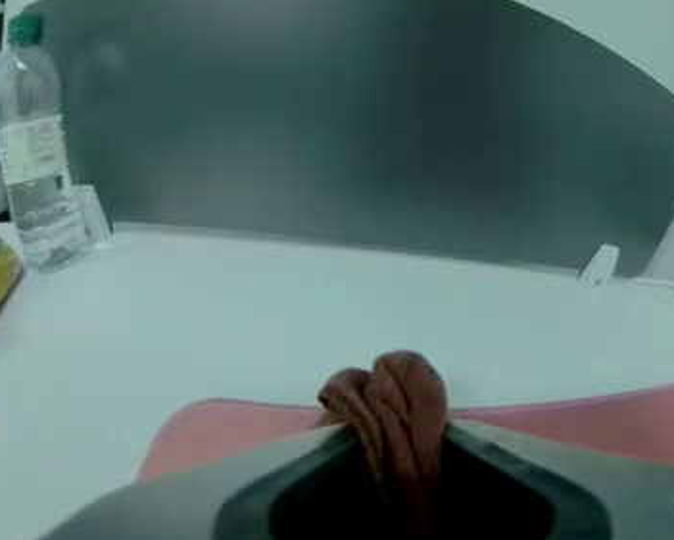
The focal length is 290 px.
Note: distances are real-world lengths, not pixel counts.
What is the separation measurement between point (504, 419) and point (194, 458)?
0.162 m

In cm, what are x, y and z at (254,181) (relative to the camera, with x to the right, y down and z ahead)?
(-7.5, -7.8, 25.8)

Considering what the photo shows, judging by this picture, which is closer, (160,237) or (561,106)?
(561,106)

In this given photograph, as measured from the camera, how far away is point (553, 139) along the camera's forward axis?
206 mm

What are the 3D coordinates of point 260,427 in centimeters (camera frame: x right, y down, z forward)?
(-4.0, 7.7, 13.4)

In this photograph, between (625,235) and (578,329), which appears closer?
(578,329)

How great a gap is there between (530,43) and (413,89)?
109 millimetres

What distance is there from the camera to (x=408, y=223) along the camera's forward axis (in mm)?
269

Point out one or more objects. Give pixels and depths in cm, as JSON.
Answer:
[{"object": "bunched reddish-brown cloth", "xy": [398, 416], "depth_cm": 9.3}]

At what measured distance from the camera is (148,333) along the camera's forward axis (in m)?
0.184

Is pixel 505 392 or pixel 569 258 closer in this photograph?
pixel 505 392

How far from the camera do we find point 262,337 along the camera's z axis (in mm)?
188

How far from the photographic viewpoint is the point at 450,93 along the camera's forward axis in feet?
0.664

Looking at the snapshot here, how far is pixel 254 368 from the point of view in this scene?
0.548 ft

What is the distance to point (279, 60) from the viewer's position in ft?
0.668

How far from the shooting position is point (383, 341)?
0.189m

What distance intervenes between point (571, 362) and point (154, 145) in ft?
1.306

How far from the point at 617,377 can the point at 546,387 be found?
0.079 metres
